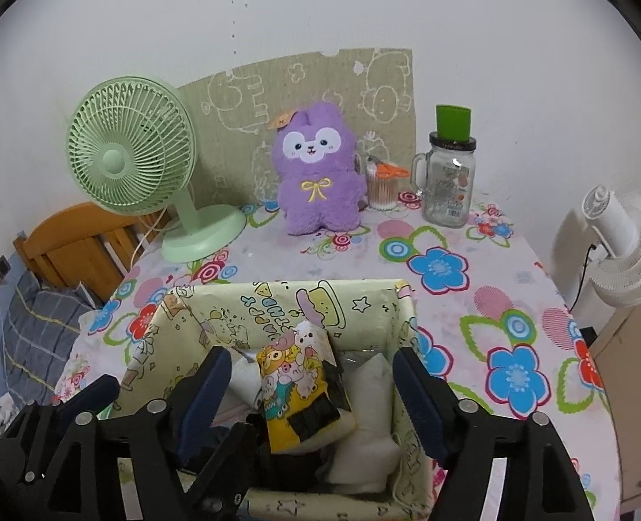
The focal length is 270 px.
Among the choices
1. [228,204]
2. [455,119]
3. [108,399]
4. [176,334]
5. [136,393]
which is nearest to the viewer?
[108,399]

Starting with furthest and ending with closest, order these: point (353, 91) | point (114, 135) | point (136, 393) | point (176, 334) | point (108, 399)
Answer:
point (353, 91)
point (114, 135)
point (176, 334)
point (136, 393)
point (108, 399)

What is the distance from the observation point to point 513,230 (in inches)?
14.79

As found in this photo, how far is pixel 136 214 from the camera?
0.349 metres

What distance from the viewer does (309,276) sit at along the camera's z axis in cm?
35.1

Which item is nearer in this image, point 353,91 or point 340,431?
point 340,431

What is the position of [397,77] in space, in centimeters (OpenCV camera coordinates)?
(13.5, -32.1, 38.4)

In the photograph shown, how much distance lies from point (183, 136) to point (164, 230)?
0.311 metres

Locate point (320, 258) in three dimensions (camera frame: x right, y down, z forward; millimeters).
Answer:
(-1, -2, 377)

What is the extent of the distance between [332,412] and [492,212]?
1.518 ft

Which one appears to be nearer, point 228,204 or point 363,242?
point 363,242

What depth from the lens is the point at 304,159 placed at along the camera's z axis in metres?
0.389

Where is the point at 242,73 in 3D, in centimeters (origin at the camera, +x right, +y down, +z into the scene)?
(-13.4, -33.9, 39.0)

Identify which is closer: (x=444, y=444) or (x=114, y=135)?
(x=444, y=444)

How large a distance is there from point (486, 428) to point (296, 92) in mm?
506

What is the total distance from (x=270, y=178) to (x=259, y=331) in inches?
14.96

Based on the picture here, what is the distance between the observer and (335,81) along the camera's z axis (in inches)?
15.72

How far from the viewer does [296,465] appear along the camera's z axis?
131 millimetres

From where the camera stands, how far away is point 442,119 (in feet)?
1.034

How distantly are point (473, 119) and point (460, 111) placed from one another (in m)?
0.168

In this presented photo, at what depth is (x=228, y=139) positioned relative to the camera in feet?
1.548

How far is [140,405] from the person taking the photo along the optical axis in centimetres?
14.3

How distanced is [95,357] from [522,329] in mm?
559
